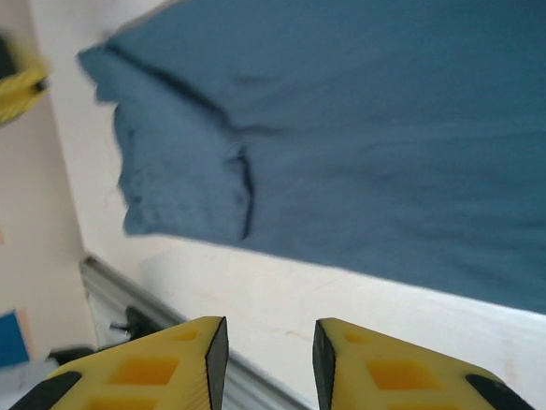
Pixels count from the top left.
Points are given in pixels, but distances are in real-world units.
1. So how far is point 265,180 from point 91,271?
approx. 21.3 in
2. Give the 3D distance separating point 9,290 and point 317,203.
approx. 25.7 in
3. Judge whether point 251,139 lies more than 4.5 in away from the camera. Answer yes or no.
yes
4. So how far away from us is point 265,180 in this picture?
approx. 11.3 in
5. how far away is point 91,271 from the camera in this shot
approx. 27.0 in
6. How far is point 317,203 from me, looking through this camera?
approx. 10.2 in
